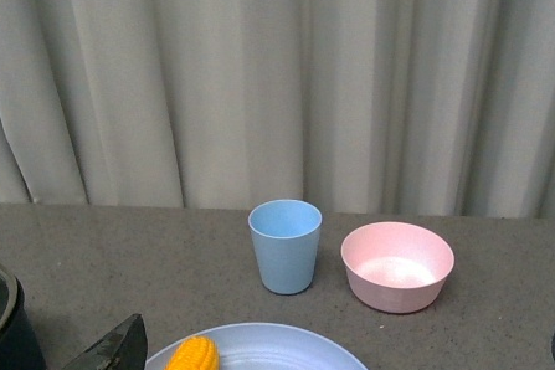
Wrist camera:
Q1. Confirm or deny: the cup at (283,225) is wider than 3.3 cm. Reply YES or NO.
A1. YES

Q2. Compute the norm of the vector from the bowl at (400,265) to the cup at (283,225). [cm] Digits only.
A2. 14.3

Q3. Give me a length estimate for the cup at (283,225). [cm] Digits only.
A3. 10.3

